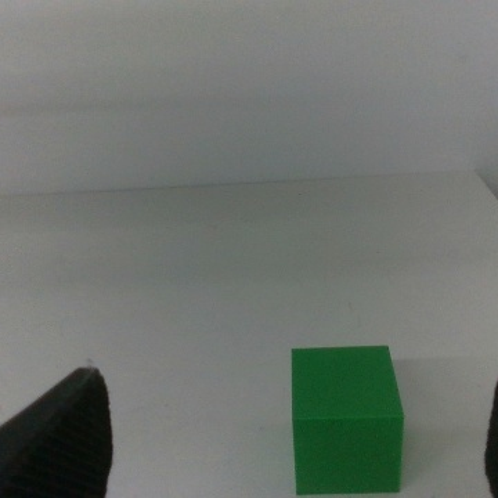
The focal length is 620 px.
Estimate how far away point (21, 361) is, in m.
0.415
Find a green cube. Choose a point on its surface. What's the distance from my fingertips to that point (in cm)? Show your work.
Where the fingertips would meet: at (300, 414), depth ≈ 11.9 cm
Green cube: at (346, 399), depth ≈ 29.6 cm
Ahead = object depth - fingertip depth = 29.6 - 11.9 = 17.7 cm
Right of the fingertips ≈ 3.1 cm
Down from the fingertips ≈ 4.0 cm
Straight-line distance = sqrt(ahead^2 + right^2 + down^2) = sqrt(17.7^2 + 3.1^2 + 4.0^2) = 18.4 cm
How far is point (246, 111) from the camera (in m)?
0.617
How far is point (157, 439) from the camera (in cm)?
35.6
